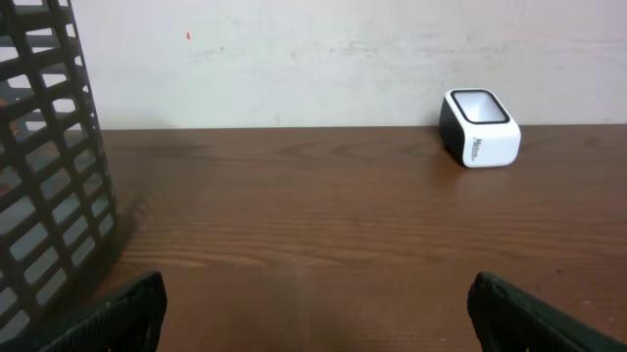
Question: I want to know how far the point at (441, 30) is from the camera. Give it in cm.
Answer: The depth is 53.1 cm.

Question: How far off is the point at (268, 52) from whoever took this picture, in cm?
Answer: Approximately 54.3 cm.

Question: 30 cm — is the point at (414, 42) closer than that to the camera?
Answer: no

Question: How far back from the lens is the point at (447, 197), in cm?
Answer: Estimated at 41.7 cm.

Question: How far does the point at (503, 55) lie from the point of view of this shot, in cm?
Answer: Somewhere near 55.4 cm.

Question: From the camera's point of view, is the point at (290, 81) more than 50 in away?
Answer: no

